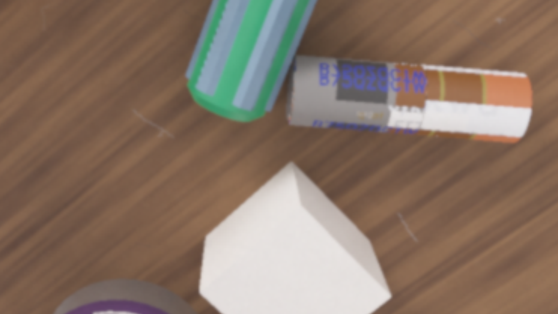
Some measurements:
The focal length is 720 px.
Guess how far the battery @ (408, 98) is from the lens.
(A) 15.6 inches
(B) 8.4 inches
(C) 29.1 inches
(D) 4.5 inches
B

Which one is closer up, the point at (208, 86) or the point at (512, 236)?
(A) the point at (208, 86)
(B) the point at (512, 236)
A

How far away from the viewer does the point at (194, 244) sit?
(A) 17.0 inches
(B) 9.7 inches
B

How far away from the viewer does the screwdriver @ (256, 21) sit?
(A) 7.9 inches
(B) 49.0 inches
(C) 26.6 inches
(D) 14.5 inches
A

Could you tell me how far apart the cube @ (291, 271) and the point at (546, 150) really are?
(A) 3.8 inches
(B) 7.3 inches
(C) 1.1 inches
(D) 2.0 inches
A

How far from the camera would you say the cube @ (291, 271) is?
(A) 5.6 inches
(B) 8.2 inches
B

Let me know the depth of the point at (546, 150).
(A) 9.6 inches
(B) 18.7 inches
A

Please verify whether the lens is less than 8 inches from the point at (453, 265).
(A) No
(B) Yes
A

